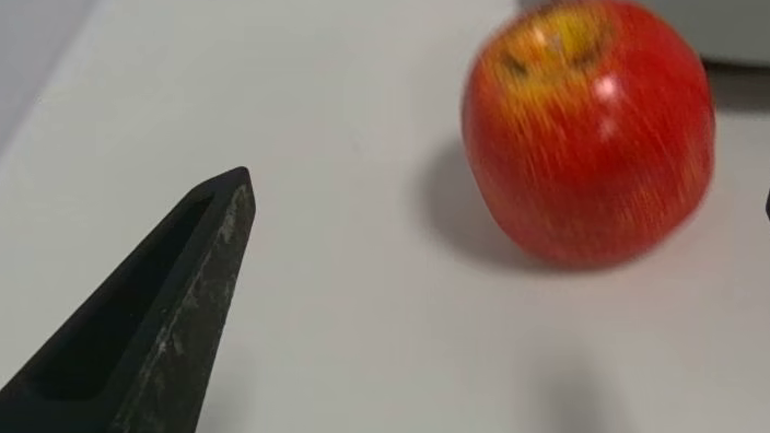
Which way should the apple slide to reach the nearer side edge of the photo, right or left? Answer: Right.
Which way should the camera turn, right or left, for the apple to leave the frame before whatever is at the centre of the current view does? Answer: Left.
